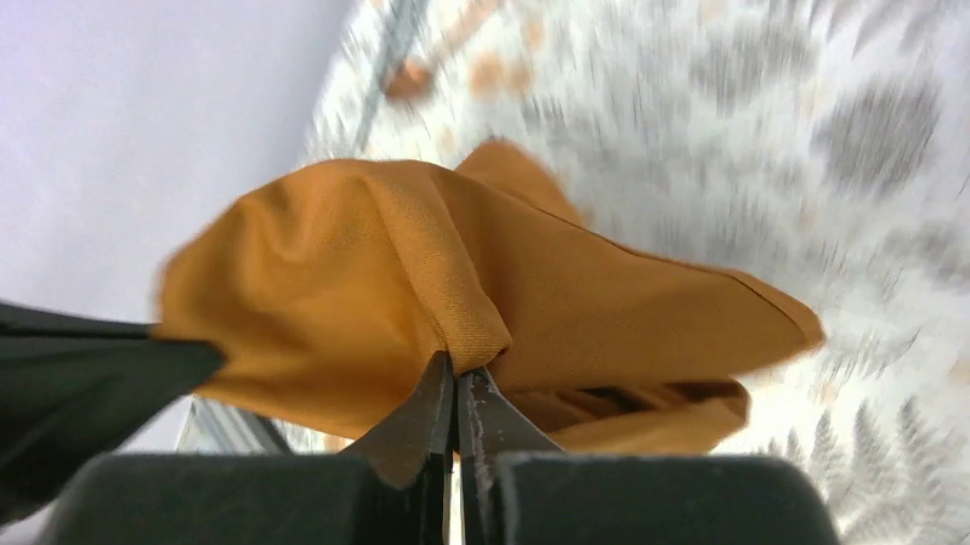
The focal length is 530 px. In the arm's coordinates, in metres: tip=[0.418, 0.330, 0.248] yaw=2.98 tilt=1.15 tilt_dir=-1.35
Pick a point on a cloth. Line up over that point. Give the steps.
Cloth: pixel (653, 334)
Going straight down, the gripper lands at: (706, 364)
Error right in the picture ≈ 0.033 m (measured in the arm's xy plane; from this camera angle, the point appears left of the landing spot)
Error up in the picture ≈ 0.009 m
Picture right, in the arm's axes = (cos(yaw), sin(yaw)) = (cos(2.98), sin(2.98)) = (-0.987, 0.161)
Picture up, in the arm's axes = (-sin(yaw), cos(yaw)) = (-0.161, -0.987)
Move = error right × picture right + error up × picture up = 0.033 × (-0.987, 0.161) + 0.009 × (-0.161, -0.987) = (-0.034, -0.004) m
Goal = tip + move = (0.418, 0.330) + (-0.034, -0.004) = (0.384, 0.326) m
Distance to move = √((-0.034)² + (-0.004)²) = 0.034 m
Already lined up (within 0.02 m)? 0.034 ≥ 0.02, so no
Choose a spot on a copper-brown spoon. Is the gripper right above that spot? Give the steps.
Copper-brown spoon: pixel (410, 81)
Going straight down, the gripper lands at: (706, 364)
Error right in the picture ≈ -0.255 m
Error up in the picture ≈ 0.281 m
Picture right, in the arm's axes = (cos(yaw), sin(yaw)) = (cos(2.98), sin(2.98)) = (-0.987, 0.161)
Picture up, in the arm's axes = (-sin(yaw), cos(yaw)) = (-0.161, -0.987)
Move = error right × picture right + error up × picture up = -0.255 × (-0.987, 0.161) + 0.281 × (-0.161, -0.987) = (0.206, -0.318) m
Goal = tip + move = (0.418, 0.330) + (0.206, -0.318) = (0.624, 0.012) m
Distance to move = √(0.206² + (-0.318)²) = 0.379 m
Lined up (within 0.02 m)? 0.379 ≥ 0.02, so no
